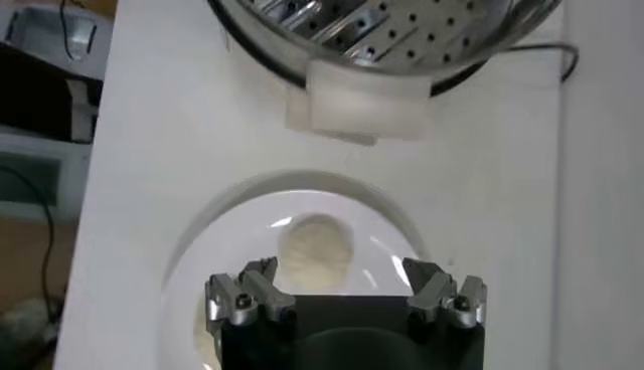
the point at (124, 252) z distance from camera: 0.37 m
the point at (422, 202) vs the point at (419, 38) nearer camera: the point at (419, 38)
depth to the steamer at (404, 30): 0.28 m
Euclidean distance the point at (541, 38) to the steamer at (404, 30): 0.31 m
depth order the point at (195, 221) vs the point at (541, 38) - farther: the point at (541, 38)
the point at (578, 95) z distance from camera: 0.45 m
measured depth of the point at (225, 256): 0.37 m
